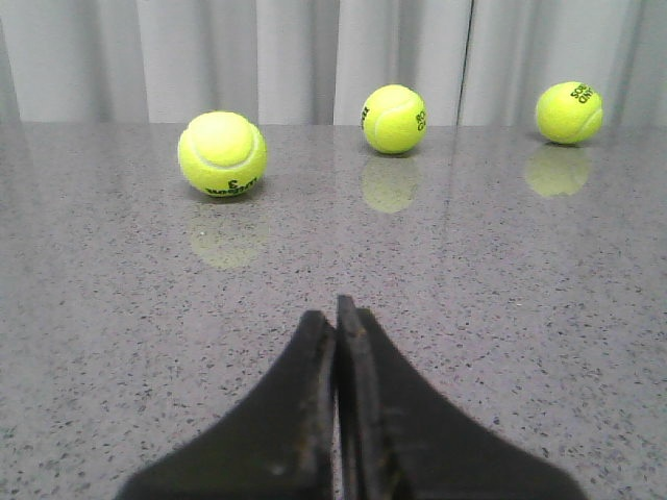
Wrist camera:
**Pixel x=400, y=106 vs pixel x=232, y=280: is the first one nearer the camera?**
no

**Checking: how far is pixel x=404, y=153 from pixel x=647, y=299? Answer in cm. Use a full sentence.**
The estimated distance from pixel x=647, y=299 to pixel x=404, y=153 is 30.3 cm.

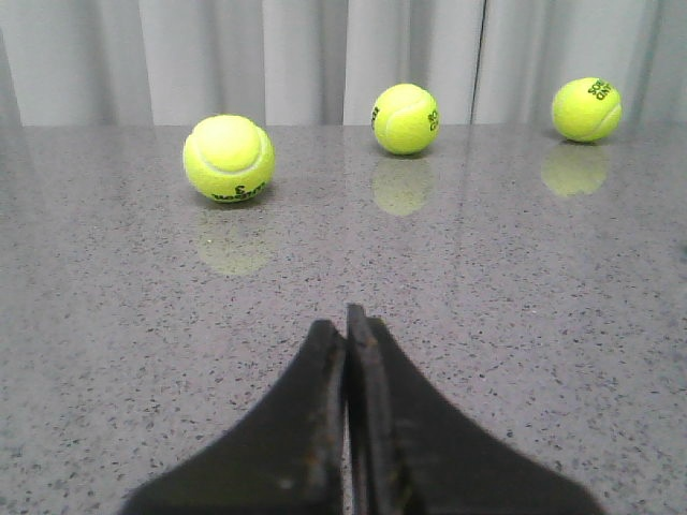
**Pixel x=325, y=180 vs pixel x=31, y=226: is the first one nearer the camera?**
no

**Checking: how far is pixel x=31, y=226 from pixel x=384, y=421? Answer in cm. Use a full sentence.**
The estimated distance from pixel x=384, y=421 to pixel x=31, y=226 is 40.3 cm.

